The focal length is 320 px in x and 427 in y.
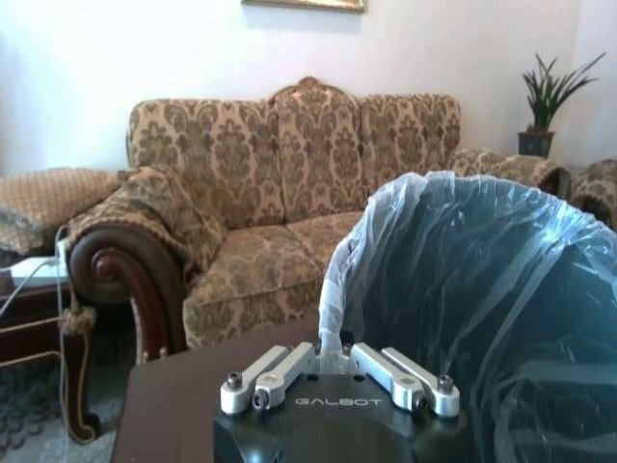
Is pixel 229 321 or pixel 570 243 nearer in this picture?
pixel 570 243

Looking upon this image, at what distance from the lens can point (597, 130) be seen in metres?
2.709

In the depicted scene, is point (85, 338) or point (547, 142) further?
point (547, 142)

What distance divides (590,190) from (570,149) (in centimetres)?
181.6

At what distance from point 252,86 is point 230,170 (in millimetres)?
520

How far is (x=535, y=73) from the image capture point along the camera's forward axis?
107.31 inches

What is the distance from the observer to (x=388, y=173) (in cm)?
193.8

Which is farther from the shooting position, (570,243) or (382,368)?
(570,243)

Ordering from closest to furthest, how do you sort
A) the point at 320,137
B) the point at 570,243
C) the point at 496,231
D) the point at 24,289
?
the point at 570,243
the point at 496,231
the point at 24,289
the point at 320,137

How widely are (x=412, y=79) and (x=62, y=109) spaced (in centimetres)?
217.5

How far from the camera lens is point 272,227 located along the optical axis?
167.9cm

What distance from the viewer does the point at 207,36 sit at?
1.786 m

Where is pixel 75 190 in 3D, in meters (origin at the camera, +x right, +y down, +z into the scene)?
(-1.006, -0.136, 1.326)

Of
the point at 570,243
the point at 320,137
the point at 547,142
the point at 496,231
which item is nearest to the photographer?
the point at 570,243

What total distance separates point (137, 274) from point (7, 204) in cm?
63.6

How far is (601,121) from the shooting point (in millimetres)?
2677

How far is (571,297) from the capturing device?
9.34 inches

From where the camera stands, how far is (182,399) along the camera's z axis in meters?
0.607

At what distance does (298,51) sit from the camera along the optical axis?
198.4 cm

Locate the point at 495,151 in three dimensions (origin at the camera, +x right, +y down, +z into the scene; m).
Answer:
(1.578, -0.526, 2.685)

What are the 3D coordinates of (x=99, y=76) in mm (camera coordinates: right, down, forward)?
(-1115, -617, 1639)

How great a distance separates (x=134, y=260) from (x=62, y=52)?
1140mm

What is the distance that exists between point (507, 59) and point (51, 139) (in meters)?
3.211
